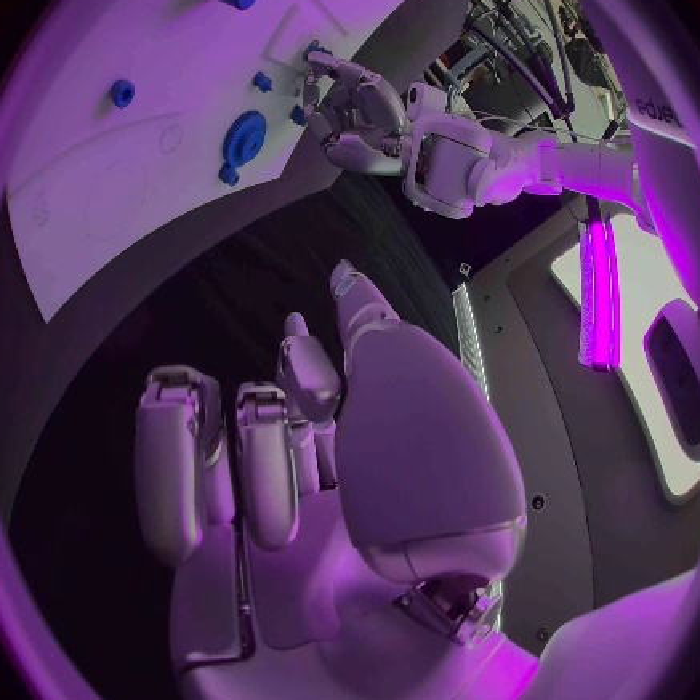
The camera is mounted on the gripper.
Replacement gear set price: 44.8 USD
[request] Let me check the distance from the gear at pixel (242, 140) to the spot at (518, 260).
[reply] 2.696 metres
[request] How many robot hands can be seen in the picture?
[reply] There are two robot hands.
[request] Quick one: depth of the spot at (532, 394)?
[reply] 1.163 metres
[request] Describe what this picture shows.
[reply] Under purple light, one robot hand is in the foreground while another reaches toward blue parts on a white surface.
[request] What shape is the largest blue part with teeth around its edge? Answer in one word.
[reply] Round
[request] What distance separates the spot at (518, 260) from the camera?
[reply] 1.900 metres
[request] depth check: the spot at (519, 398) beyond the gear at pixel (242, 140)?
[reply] yes
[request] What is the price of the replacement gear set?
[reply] 44.8 USD
